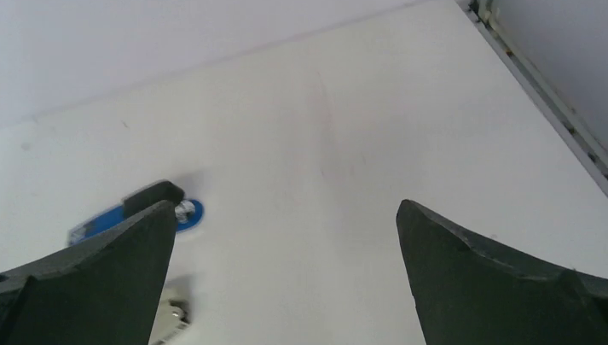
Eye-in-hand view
Nearer to camera: point (332, 56), or point (84, 235)? point (84, 235)
For point (17, 287) and point (459, 78), which is farther from the camera? point (459, 78)
Give me the depth of point (380, 8). A rough figure will do. Write numbers in words. fifty-six centimetres
What depth would a depth sensor at the camera report for point (27, 49)? A rough figure will do. Write numbers in words. fifty-one centimetres
What distance is point (257, 23) from the camera at? A rough figure will do. Write numbers in words. fifty-four centimetres
